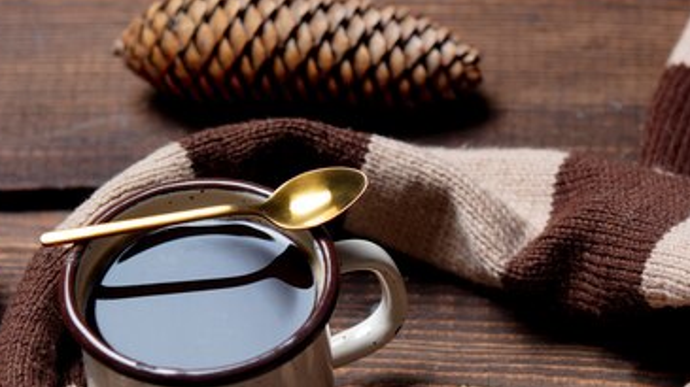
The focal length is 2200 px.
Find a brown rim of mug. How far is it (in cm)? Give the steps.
Pixel: (212, 372)
Edge pixels: (61, 306), (335, 301)
Size in the image = sqrt((335 - 61)^2 + (306 - 301)^2) = 274 px
Actual size ≈ 7.9 cm
Depth = focal length * actual size / size in the image = 2200 * 7.9 / 274 = 63.4 cm
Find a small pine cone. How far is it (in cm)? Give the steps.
Pixel: (295, 50)
Edge pixels: (121, 38), (477, 61)
Size in the image = sqrt((477 - 121)^2 + (61 - 38)^2) = 357 px
Actual size ≈ 13.3 cm
Depth = focal length * actual size / size in the image = 2200 * 13.3 / 357 = 82.0 cm
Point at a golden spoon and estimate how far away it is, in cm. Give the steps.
Pixel: (278, 206)
Edge pixels: (40, 240), (365, 184)
Size in the image = sqrt((365 - 40)^2 + (240 - 184)^2) = 330 px
Actual size ≈ 10.4 cm
Depth = focal length * actual size / size in the image = 2200 * 10.4 / 330 = 69.3 cm
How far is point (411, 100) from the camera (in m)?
0.826
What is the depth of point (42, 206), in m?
0.808
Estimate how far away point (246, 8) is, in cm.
82.2
